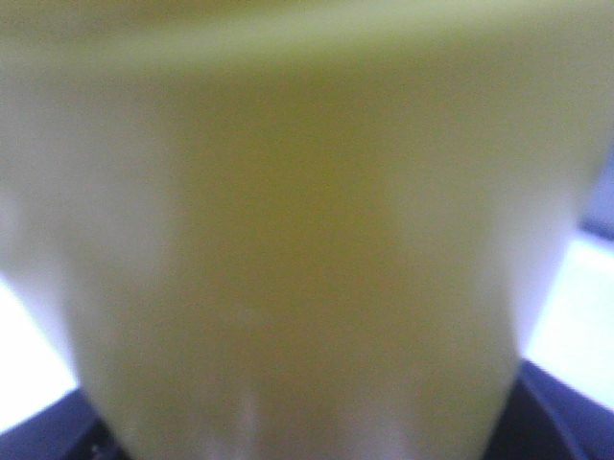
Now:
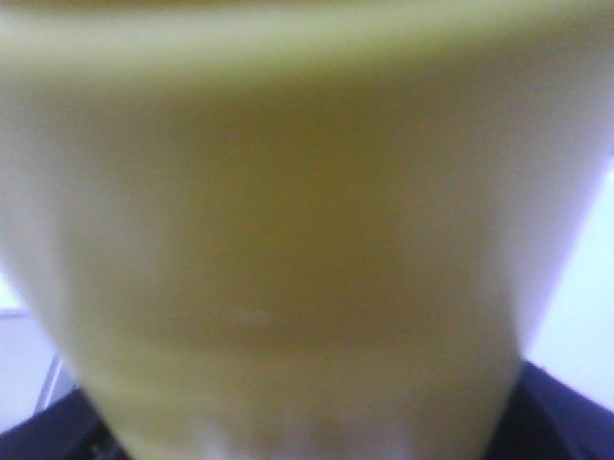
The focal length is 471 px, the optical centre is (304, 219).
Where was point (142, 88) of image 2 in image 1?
out of view
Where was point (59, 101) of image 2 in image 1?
out of view
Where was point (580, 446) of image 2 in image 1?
on the gripper
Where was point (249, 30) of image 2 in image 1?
out of view
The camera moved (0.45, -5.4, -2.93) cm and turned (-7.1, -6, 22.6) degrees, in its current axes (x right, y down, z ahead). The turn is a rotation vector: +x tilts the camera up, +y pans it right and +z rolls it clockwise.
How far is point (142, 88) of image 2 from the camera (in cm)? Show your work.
In image 1: out of view, so can't triangulate
Estimated depth ≈ 12.4 cm
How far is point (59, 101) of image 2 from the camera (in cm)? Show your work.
In image 1: out of view, so can't triangulate
Estimated depth ≈ 12.5 cm
